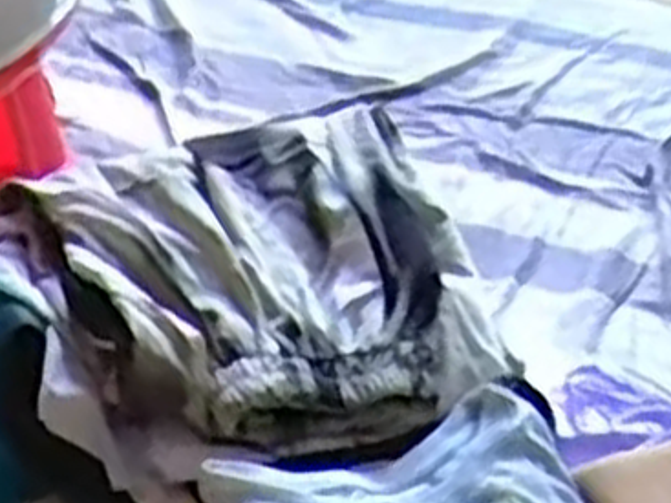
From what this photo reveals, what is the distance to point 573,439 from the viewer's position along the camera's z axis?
2.842 feet

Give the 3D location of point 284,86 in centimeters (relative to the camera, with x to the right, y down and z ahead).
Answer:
(-4.8, -15.1, 123.4)

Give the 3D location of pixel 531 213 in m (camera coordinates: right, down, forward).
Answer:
(0.167, -0.032, 1.165)

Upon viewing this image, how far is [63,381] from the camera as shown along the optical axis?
0.689 m

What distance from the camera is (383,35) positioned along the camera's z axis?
1323mm

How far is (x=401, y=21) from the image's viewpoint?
1.354 meters

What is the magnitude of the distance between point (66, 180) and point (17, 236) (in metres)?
0.046

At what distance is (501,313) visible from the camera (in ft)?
3.338

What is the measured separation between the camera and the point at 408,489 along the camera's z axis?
670mm

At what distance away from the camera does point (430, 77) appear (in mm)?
1277

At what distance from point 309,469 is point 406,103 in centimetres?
65.2

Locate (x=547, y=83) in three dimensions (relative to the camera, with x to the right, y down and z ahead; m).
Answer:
(0.195, -0.155, 1.260)

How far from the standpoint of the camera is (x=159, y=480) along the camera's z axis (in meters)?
0.693

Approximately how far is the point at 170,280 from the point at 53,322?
0.229 ft

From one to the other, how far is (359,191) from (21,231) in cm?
20.7

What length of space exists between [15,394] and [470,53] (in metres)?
0.719

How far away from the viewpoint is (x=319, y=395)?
70.5 cm

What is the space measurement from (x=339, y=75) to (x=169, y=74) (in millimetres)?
159
